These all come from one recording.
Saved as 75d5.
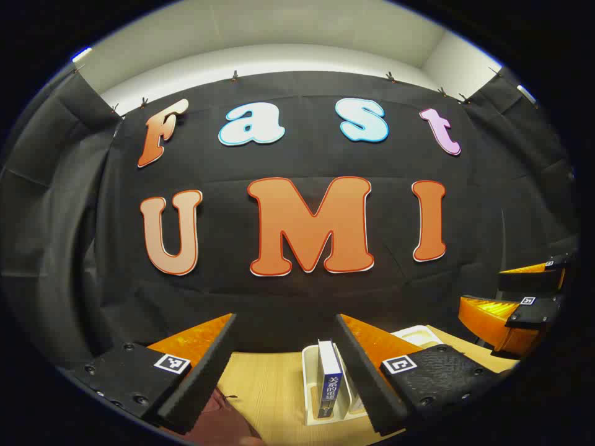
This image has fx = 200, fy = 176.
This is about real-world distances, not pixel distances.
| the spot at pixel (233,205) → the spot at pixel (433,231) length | 0.64 m |
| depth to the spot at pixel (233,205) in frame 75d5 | 0.57 m |
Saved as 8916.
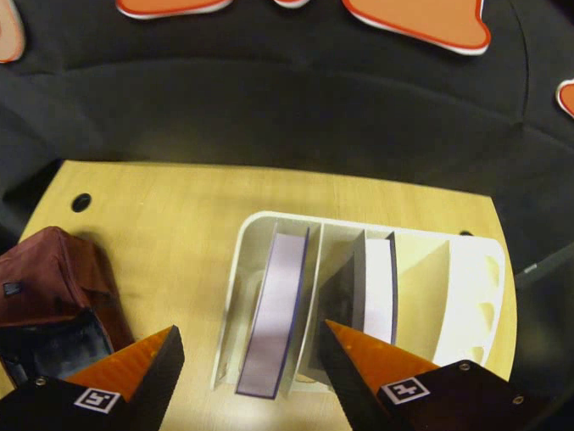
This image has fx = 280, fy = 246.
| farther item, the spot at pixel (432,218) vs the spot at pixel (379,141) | The spot at pixel (432,218) |
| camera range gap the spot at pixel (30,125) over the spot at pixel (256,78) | 0.08 m |
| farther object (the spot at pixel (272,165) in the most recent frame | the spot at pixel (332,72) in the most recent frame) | The spot at pixel (272,165) in the most recent frame |
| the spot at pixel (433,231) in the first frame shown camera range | 0.54 m |
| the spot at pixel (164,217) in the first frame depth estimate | 0.56 m |
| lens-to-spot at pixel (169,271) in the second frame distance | 0.42 m |
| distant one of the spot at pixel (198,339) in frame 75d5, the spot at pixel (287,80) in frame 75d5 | The spot at pixel (287,80) in frame 75d5 |
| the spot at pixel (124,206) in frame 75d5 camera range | 0.56 m |
